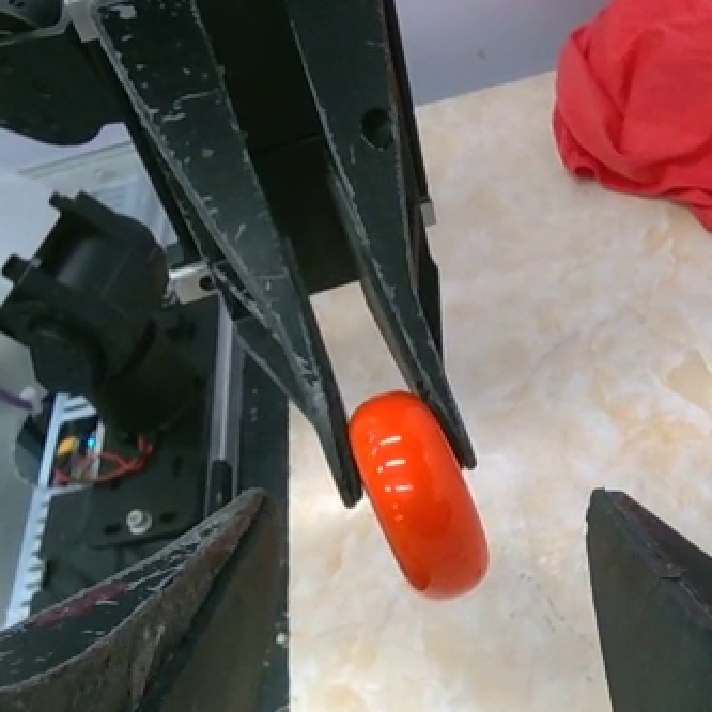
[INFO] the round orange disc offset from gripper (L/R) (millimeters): 7 left
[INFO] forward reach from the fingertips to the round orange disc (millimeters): 20
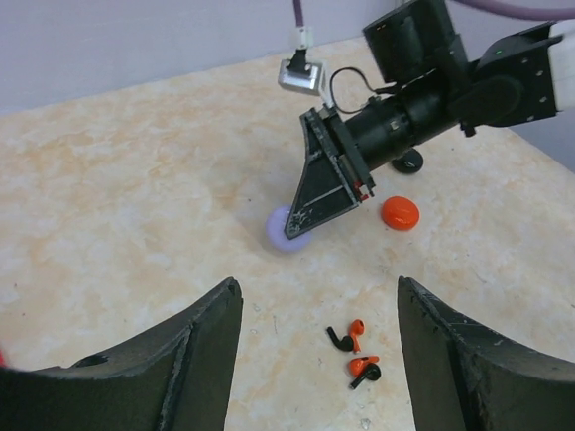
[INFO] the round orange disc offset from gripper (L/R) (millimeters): 98 right
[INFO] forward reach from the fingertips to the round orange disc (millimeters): 254
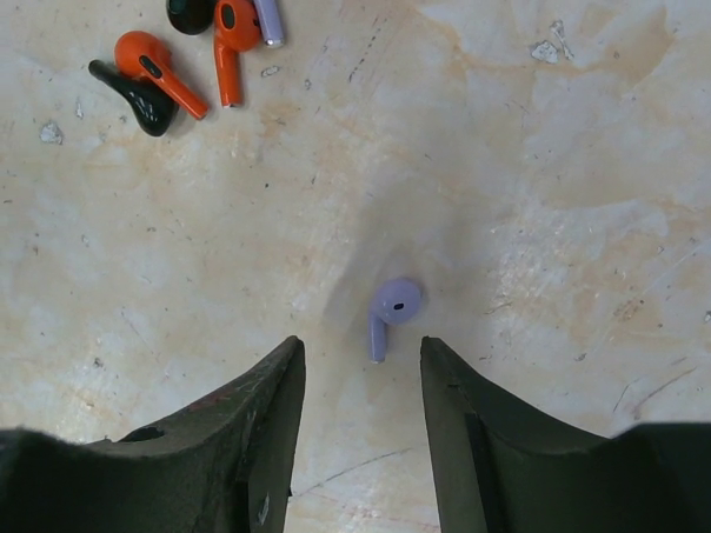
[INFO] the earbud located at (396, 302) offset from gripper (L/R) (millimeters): 11 right
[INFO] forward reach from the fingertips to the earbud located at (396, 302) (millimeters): 18
